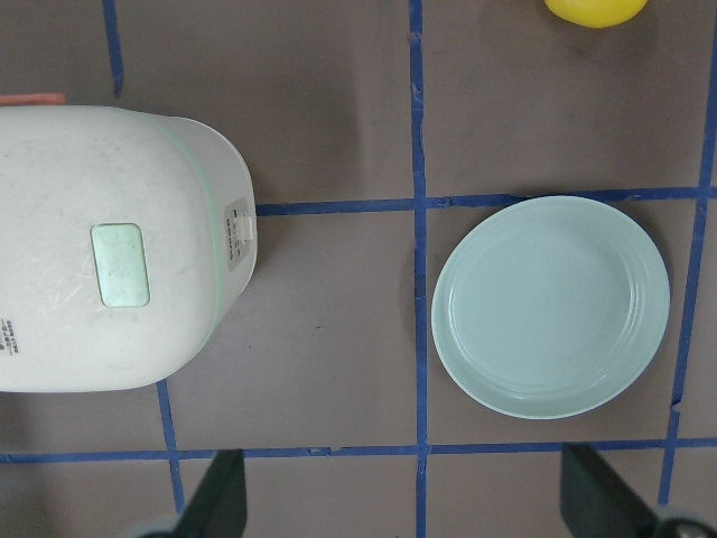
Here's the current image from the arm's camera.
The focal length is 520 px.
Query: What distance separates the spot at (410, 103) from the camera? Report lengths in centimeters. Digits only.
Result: 42.1
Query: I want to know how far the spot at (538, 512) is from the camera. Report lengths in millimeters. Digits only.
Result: 520
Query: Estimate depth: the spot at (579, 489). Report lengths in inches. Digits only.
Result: 5.3
